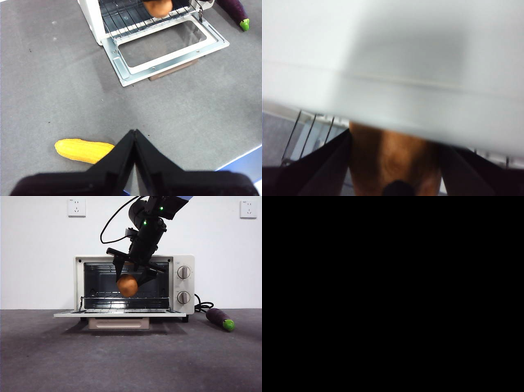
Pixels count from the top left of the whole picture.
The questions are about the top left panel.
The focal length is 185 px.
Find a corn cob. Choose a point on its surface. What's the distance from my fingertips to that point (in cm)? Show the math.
Where the fingertips would meet: pixel (135, 142), depth: about 12.3 cm
Corn cob: pixel (84, 149), depth: about 36.6 cm
Ahead = object depth - fingertip depth = 36.6 - 12.3 = 24.3 cm
Right of the fingertips: about -9.9 cm
Down from the fingertips: about 7.2 cm
Total distance = sqrt(ahead^2 + right^2 + down^2) = sqrt(24.3^2 + (-9.9)^2 + 7.2^2) = 27.2 cm
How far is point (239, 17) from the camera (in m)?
0.539
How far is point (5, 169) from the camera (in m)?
0.397
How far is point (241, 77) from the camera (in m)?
0.472
